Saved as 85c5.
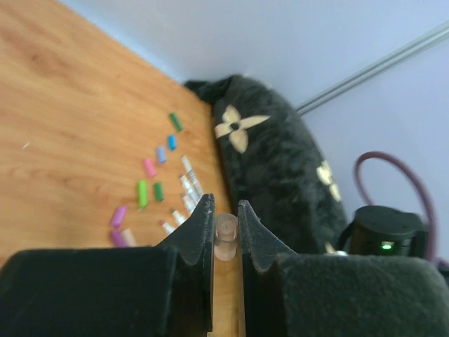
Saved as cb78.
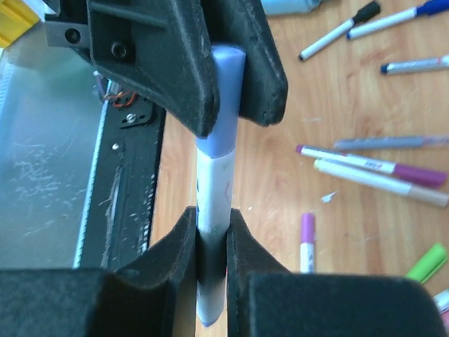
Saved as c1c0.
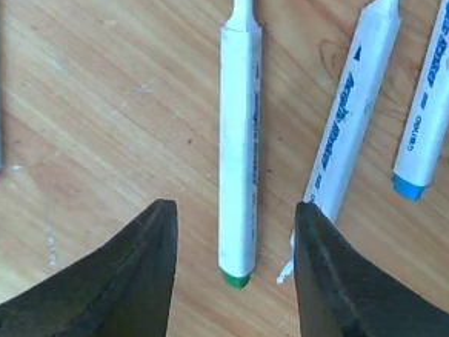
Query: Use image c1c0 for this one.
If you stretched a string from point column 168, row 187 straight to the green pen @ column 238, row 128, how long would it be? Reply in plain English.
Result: Somewhere around 1.5 in.
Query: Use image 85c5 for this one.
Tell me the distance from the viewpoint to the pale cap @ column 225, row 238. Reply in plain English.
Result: The camera is 5.0 in from the pale cap @ column 225, row 238.
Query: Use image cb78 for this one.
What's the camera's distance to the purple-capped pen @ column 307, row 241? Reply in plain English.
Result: 12.1 in, roughly.
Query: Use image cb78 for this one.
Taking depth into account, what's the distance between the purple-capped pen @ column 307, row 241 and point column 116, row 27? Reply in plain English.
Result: About 10.1 in apart.
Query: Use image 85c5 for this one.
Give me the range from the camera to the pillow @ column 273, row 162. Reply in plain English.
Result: Somewhere near 23.5 in.
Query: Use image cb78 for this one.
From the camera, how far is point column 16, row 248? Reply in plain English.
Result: Looks like 20.6 in.
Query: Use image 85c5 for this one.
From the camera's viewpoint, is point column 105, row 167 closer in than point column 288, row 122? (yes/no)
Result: yes
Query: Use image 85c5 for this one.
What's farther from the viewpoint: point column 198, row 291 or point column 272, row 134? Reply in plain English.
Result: The more distant is point column 272, row 134.
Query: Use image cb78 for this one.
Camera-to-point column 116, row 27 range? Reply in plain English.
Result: Approximately 4.7 in.
